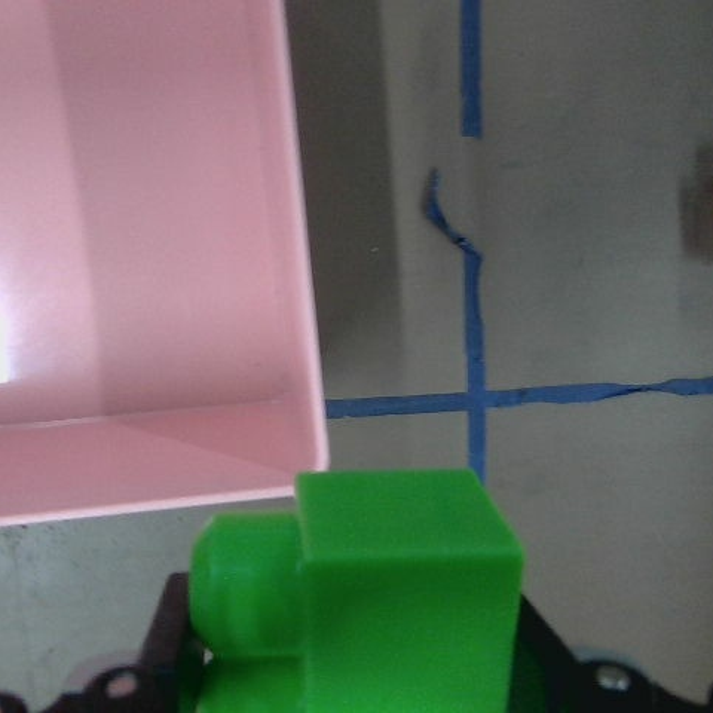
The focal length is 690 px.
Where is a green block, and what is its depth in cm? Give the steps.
Position in the image: (375, 597)
Edge pixels: (190, 591), (519, 591)
Size in pixels = 519 - 190 = 329 px
Actual size ~ 5.8 cm
Depth = focal length * actual size / size in pixels = 690 * 5.8 / 329 = 12.2 cm
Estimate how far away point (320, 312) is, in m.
0.355
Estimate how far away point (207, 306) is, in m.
0.348
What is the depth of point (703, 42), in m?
0.337
